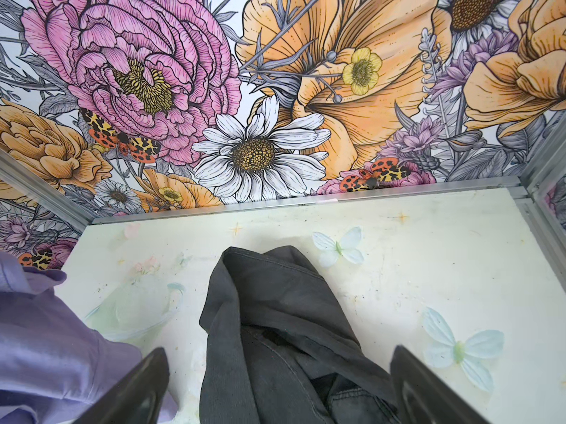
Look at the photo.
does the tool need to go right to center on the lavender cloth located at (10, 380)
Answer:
No.
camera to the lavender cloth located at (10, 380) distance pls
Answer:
218 millimetres.
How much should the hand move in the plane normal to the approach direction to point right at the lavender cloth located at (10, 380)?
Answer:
Left by 246 millimetres; down by 130 millimetres.
